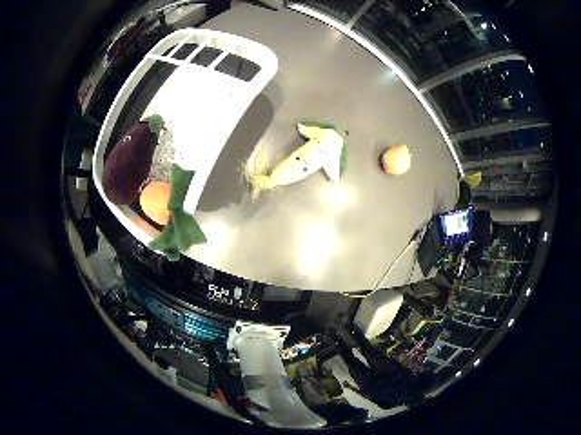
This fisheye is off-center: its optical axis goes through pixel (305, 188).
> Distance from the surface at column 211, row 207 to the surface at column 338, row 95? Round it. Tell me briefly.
roughly 45 centimeters
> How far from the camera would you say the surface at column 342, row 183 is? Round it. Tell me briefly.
The surface at column 342, row 183 sits about 35 centimeters away.
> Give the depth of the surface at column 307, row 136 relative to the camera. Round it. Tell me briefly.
The surface at column 307, row 136 sits about 30 centimeters away.
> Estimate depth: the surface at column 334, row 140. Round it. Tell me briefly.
Maybe 28 centimeters.
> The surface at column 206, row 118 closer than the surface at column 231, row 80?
No.
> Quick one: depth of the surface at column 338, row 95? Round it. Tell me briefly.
I'd estimate 37 centimeters.
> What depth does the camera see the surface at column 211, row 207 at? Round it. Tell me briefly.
Roughly 25 centimeters from the viewpoint.
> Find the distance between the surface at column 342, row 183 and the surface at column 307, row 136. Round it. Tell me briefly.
15 centimeters or so.
